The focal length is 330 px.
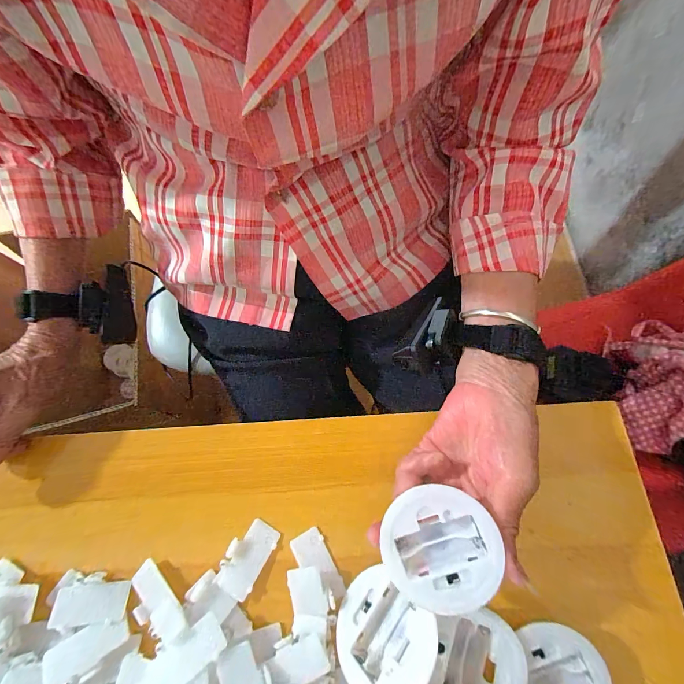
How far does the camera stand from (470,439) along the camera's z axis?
23.0cm

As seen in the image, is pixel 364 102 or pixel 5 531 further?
pixel 5 531

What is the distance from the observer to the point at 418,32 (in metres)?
0.15

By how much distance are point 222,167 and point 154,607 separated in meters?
0.31

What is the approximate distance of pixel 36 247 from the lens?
0.894 feet

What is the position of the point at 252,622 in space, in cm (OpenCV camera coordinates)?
(-6.2, 19.3, 22.7)

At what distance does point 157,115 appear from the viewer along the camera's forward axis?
0.20m

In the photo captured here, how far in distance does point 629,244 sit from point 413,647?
2.900 ft

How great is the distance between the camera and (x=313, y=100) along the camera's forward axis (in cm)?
16.4

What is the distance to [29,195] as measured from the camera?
26.6 cm

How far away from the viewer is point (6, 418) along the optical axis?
24.7 cm

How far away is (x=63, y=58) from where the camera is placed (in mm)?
162

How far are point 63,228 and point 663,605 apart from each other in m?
0.54

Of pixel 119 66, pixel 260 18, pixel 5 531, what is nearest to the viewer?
pixel 260 18

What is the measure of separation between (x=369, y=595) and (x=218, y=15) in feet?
1.06

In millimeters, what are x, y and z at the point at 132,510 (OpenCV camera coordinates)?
(-166, 133, 261)

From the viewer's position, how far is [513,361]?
23.4 cm

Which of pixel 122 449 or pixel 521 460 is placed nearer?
pixel 521 460

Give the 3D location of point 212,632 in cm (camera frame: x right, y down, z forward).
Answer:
(-8.4, 18.7, 21.3)

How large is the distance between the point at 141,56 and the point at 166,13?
0.04 m

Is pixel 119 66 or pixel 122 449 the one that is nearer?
pixel 119 66

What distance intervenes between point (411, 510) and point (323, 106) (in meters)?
0.23

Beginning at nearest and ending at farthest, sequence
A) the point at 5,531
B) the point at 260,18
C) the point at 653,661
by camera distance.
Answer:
the point at 260,18 < the point at 653,661 < the point at 5,531
